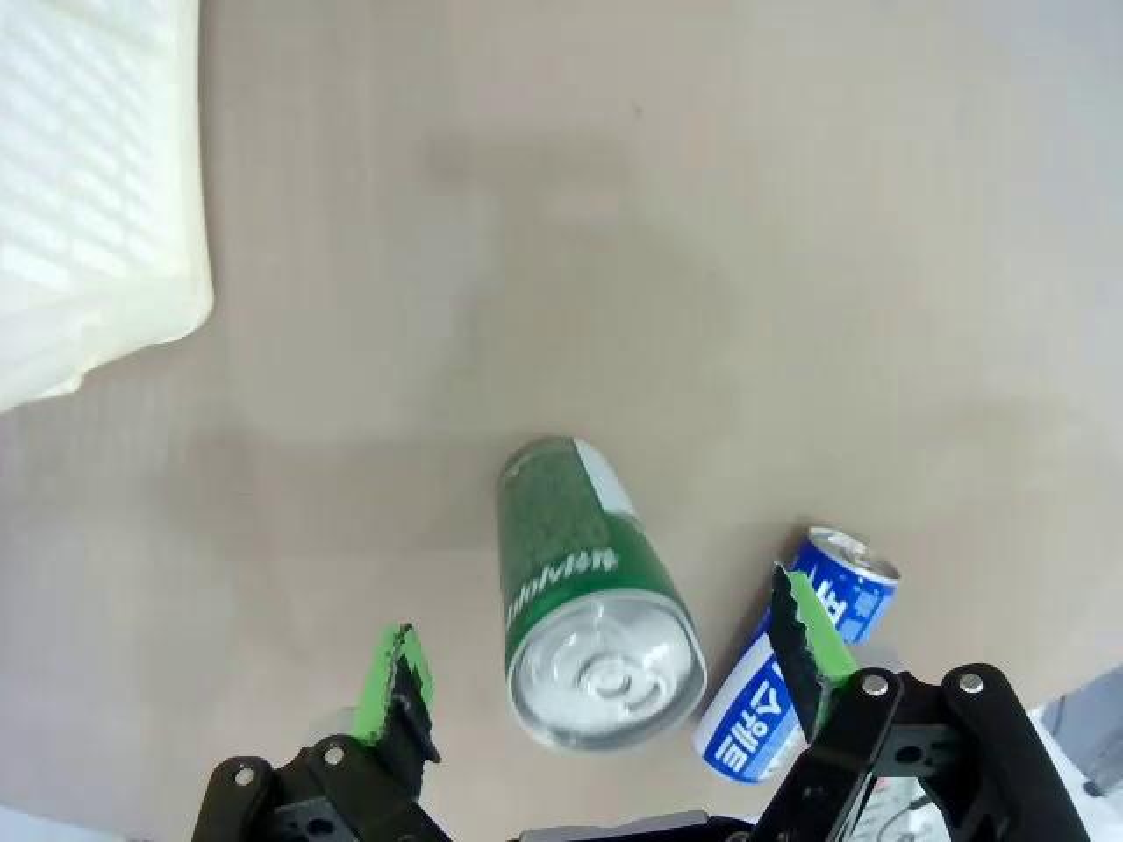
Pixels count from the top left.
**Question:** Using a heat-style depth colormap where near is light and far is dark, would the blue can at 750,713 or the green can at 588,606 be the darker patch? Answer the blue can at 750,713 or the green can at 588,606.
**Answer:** the blue can

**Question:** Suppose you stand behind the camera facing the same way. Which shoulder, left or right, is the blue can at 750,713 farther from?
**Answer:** left

